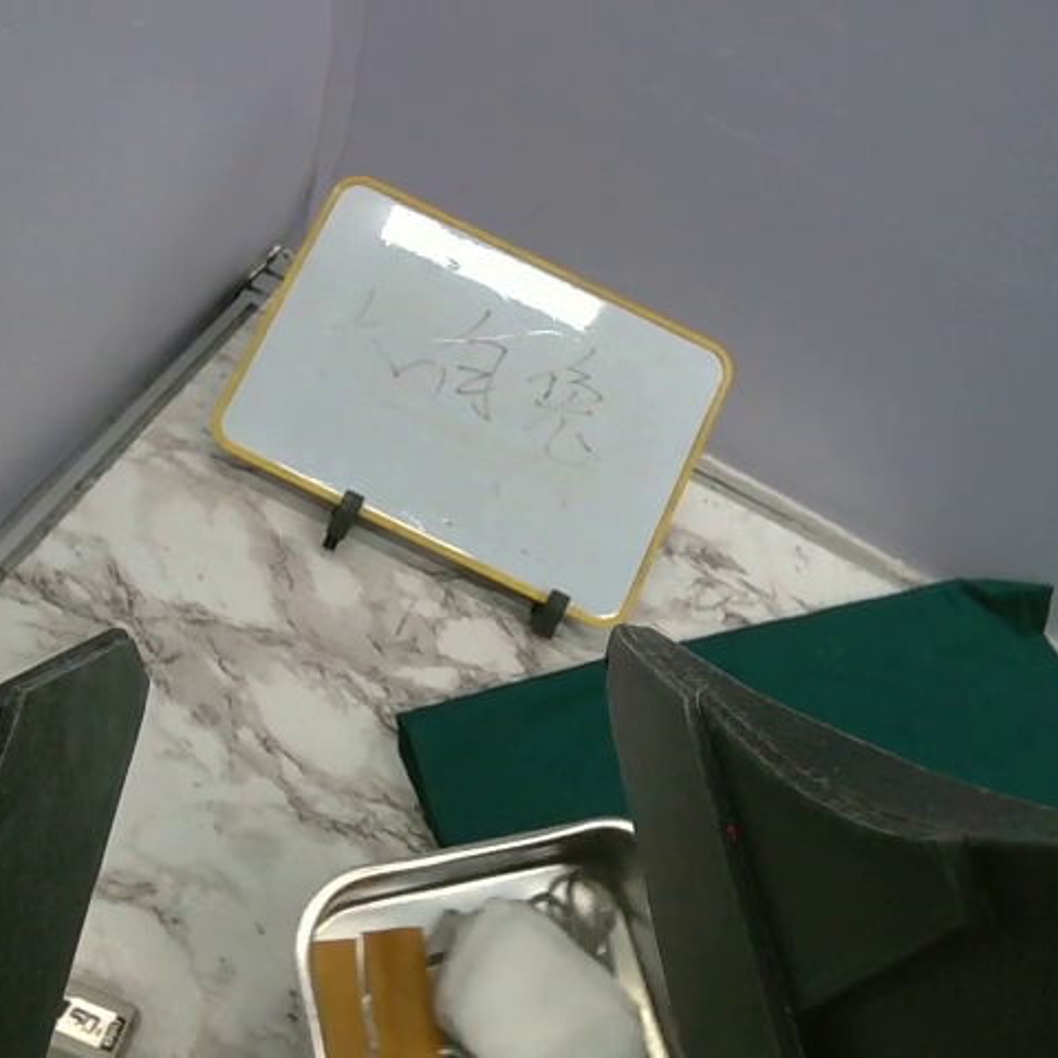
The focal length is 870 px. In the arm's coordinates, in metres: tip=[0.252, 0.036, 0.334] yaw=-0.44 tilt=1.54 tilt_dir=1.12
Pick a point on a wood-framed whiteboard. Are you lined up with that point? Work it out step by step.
Wood-framed whiteboard: pixel (512, 417)
Spot straight below the gripper: (206, 1000)
Gap right in the image ≈ 0.147 m
Gap up in the image ≈ 0.337 m
Image right, in the arm's axes = (cos(yaw), sin(yaw)) = (cos(-0.44), sin(-0.44)) = (0.905, -0.426)
Image up, in the arm's axes = (-sin(yaw), cos(yaw)) = (0.426, 0.905)
Move = gap right × image right + gap up × image up = 0.147 × (0.905, -0.426) + 0.337 × (0.426, 0.905) = (0.277, 0.242) m
Target = tip + move = (0.252, 0.036) + (0.277, 0.242) = (0.529, 0.278) m
Distance to move = √(0.277² + 0.242²) = 0.368 m
Lined up (within 0.02 m)? 0.368 ≥ 0.02, so no
